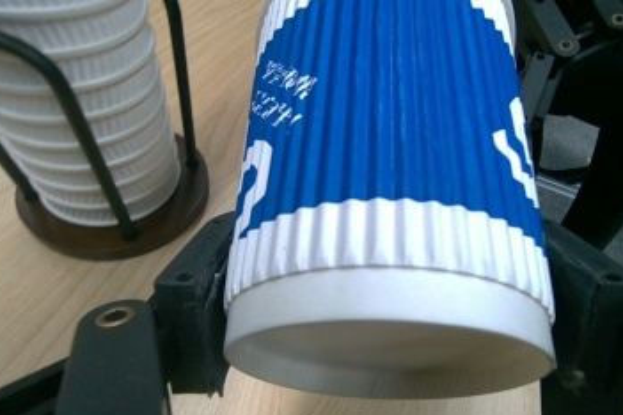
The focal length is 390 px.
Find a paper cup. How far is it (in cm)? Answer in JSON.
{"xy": [389, 293], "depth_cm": 5.2}
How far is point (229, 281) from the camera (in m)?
0.07
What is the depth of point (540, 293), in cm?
6.1
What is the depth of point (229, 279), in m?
0.07
